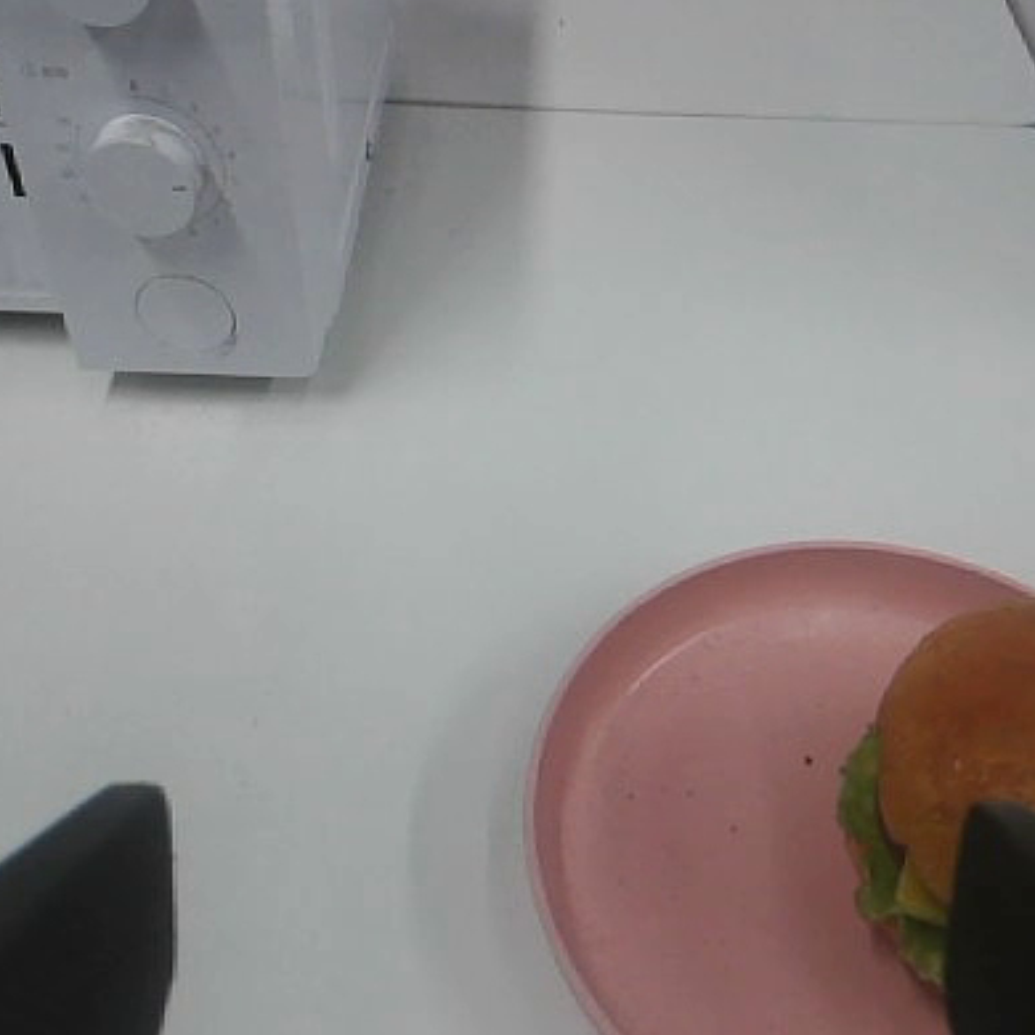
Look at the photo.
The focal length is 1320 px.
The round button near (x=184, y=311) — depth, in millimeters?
approx. 475 mm
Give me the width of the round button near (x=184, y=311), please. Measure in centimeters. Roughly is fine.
approx. 3 cm
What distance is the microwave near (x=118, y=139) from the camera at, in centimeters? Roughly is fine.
approx. 42 cm
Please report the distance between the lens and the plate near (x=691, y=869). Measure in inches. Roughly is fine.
approx. 15 in
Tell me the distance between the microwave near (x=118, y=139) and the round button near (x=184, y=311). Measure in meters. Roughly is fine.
approx. 0.07 m
